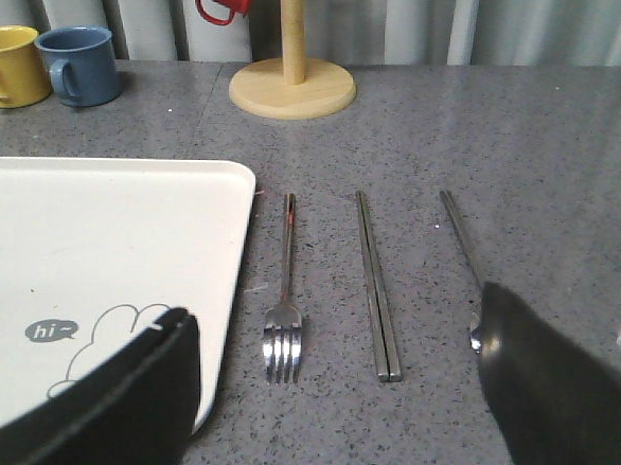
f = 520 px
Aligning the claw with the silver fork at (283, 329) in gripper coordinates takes 3.6 centimeters left and 12.4 centimeters down.
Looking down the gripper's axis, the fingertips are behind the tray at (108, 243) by 26.2 centimeters.
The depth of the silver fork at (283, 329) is 33.3 centimeters.
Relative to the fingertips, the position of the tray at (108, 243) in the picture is higher.
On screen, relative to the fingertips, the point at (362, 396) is lower.
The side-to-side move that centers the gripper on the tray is 17.5 centimeters left.
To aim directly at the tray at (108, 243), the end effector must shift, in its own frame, down.
